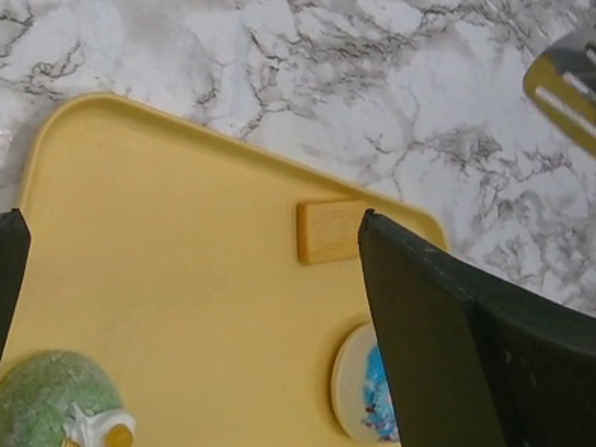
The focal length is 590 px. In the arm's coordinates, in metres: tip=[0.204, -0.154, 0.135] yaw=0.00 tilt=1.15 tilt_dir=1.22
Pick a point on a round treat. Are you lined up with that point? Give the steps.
Round treat: at (29, 408)
Spot straight below the gripper: (19, 236)
Offset right in the image ≈ -0.001 m
Offset up in the image ≈ -0.064 m
Image right, in the arm's axes = (cos(yaw), sin(yaw)) = (cos(0.00), sin(0.00)) = (1.000, 0.000)
Image up, in the arm's axes = (-sin(yaw), cos(yaw)) = (0.000, 1.000)
Move = offset right × image right + offset up × image up = -0.001 × (1.000, 0.000) + (-0.064) × (0.000, 1.000) = (-0.001, -0.064) m
Target = tip + move = (0.204, -0.154) + (-0.001, -0.064) = (0.203, -0.218) m
Distance to move = √((-0.001)² + (-0.064)²) = 0.064 m
Lined up (within 0.02 m)? 0.064 ≥ 0.02, so no
